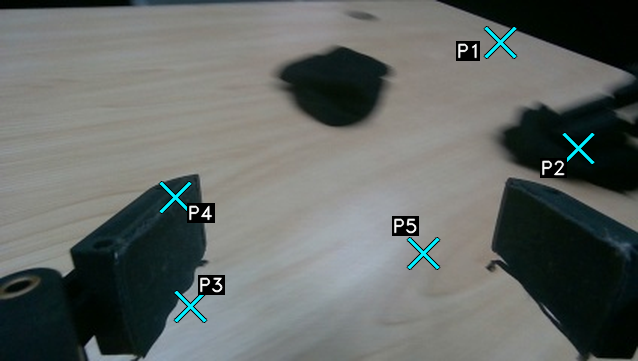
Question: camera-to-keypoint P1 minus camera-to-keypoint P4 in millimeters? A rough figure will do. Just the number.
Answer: 418

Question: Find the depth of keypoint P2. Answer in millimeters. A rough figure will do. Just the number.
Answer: 244

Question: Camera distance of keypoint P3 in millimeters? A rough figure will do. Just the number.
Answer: 136

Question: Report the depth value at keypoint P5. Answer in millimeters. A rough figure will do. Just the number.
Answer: 172

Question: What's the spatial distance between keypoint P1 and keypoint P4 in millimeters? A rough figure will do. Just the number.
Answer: 565

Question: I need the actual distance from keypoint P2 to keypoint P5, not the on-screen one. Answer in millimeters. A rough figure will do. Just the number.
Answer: 170

